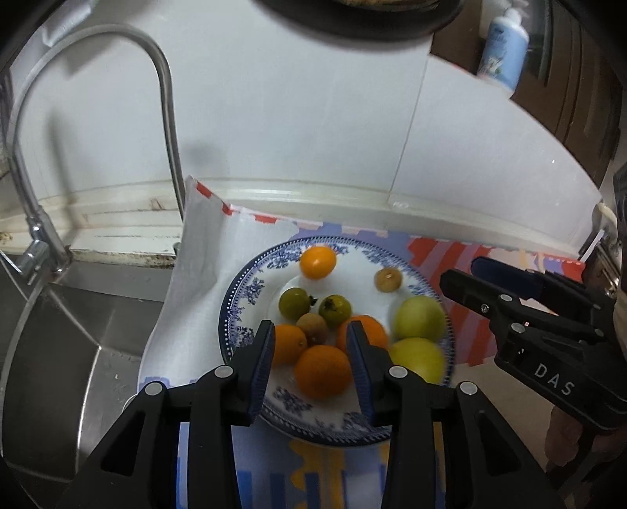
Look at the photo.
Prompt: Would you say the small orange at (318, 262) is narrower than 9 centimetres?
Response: yep

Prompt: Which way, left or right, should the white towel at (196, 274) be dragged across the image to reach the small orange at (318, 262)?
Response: right

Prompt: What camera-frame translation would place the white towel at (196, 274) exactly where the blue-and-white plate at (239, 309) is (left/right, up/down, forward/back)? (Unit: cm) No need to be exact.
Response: right 4 centimetres, down 3 centimetres and back 0 centimetres

